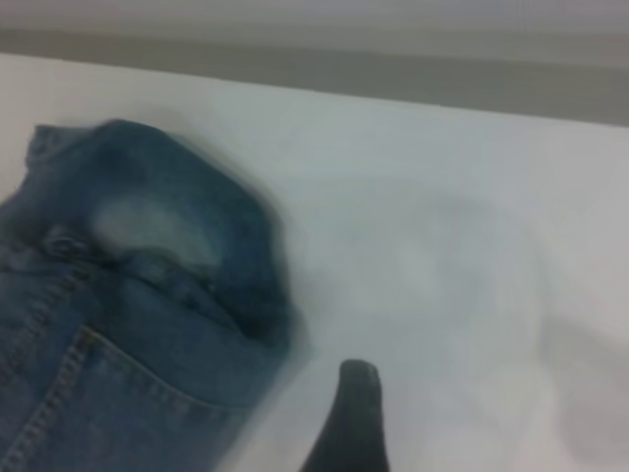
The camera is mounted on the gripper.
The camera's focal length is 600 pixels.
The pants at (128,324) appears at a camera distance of 38 cm.
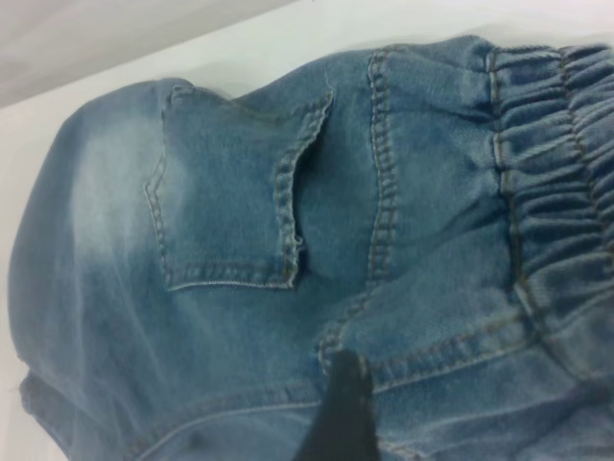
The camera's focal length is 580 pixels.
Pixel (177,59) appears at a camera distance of 45 cm.
